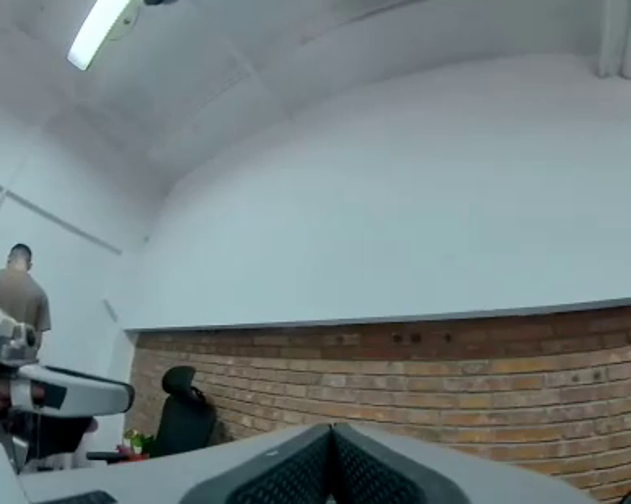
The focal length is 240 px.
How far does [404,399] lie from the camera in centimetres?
75.5

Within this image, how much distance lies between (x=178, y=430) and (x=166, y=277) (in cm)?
113.4

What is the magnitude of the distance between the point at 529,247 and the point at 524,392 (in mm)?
498

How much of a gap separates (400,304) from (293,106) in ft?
5.939

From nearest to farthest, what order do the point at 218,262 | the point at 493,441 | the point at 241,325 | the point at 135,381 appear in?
the point at 493,441 < the point at 241,325 < the point at 218,262 < the point at 135,381

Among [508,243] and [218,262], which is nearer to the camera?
[508,243]

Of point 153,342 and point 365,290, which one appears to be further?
point 153,342

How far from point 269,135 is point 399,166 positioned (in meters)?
1.258

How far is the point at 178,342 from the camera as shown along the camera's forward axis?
63.49 inches

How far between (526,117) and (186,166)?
288.7 cm

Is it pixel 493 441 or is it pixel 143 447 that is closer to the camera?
pixel 493 441

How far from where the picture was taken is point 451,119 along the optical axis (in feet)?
3.735

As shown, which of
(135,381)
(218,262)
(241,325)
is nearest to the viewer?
(241,325)

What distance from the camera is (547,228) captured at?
0.666 metres

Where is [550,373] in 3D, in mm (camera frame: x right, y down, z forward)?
(792, 370, 545)

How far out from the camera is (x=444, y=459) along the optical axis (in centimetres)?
5.9

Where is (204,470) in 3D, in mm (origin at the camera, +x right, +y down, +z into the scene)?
(-38, 68, 57)

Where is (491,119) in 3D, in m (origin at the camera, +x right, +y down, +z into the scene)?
(0.848, -0.705, 1.022)

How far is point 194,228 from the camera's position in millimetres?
1866

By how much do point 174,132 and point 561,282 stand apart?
2.990 m

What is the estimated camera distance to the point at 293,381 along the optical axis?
101.4 centimetres

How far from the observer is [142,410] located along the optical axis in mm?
1510

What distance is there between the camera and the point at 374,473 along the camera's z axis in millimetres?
62
